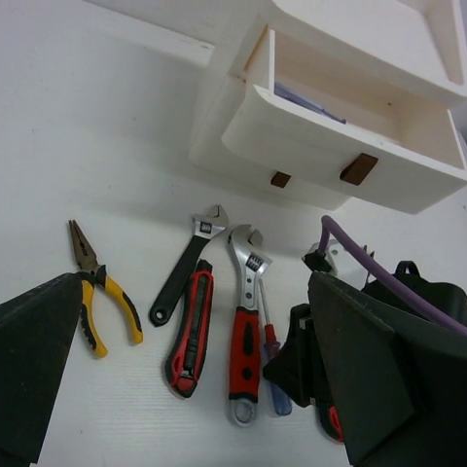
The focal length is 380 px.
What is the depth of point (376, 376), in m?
0.091
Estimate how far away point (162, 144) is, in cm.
55.4
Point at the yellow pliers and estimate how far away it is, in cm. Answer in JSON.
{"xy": [92, 272], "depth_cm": 41.9}
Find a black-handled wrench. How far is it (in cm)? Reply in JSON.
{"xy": [211, 224], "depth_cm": 50.7}
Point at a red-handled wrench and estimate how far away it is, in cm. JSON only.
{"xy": [243, 242], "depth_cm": 50.7}
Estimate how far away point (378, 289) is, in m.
0.270
